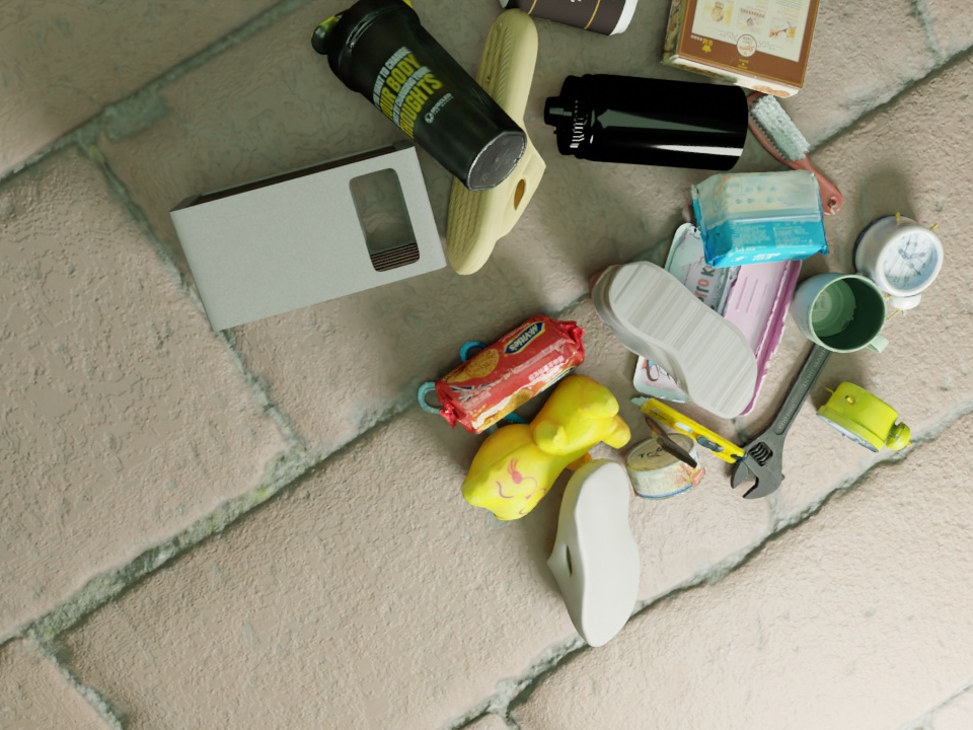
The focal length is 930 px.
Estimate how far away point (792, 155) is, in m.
0.999
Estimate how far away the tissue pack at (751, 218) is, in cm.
98.9
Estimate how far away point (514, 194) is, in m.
0.881
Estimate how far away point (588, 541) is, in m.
1.044
